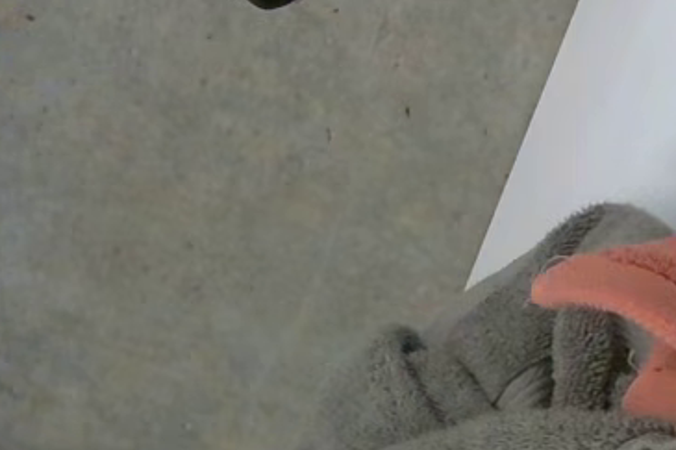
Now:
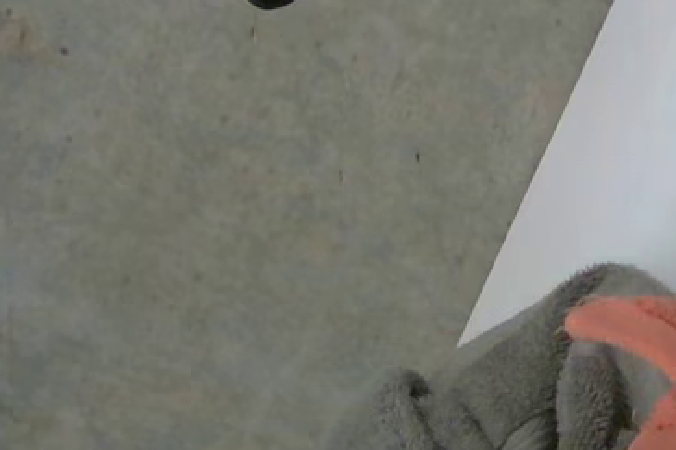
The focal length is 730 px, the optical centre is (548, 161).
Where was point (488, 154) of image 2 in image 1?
[480, 105]
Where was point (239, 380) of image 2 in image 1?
[240, 347]
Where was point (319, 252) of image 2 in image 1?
[312, 214]
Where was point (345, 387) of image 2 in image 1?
[348, 350]
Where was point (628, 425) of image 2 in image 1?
[626, 368]
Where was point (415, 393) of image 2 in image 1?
[408, 349]
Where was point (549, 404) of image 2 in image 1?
[546, 352]
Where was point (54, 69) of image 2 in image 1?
[22, 37]
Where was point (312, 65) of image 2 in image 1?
[291, 20]
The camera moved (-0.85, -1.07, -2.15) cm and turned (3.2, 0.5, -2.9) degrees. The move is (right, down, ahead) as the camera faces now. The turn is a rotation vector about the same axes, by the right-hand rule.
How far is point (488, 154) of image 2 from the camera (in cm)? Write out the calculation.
Match in image 1: (480, 105)
Lens distortion: small
With the camera's turn undone = (480, 105) rotated by (-3.2, -0.5, 2.9) degrees = (476, 142)
Shift in x = 476 − 488 = -12 px
Pixels from centre = 476 − 548 = -72 px
Depth = (focal length × move right − pixels from centre × move ahead) / shift = (730 × (-0.85) − (-72) × (-2.15)) / (-12) = (-620.5 − 154.8) / (-12) = -775.3 / (-12) = 64.6 cm
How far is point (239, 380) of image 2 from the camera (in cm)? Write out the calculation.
Match in image 1: (240, 347)
Lens distortion: small
With the camera's turn undone = (240, 347) rotated by (-3.2, -0.5, 2.9) degrees = (217, 375)
Shift in x = 217 − 239 = -22 px
Pixels from centre = 217 − 548 = -331 px
Depth = (focal length × move right − pixels from centre × move ahead) / shift = (730 × (-0.85) − (-331) × (-2.15)) / (-22) = (-620.5 − 711.65) / (-22) = -1332.15 / (-22) = 60.6 cm
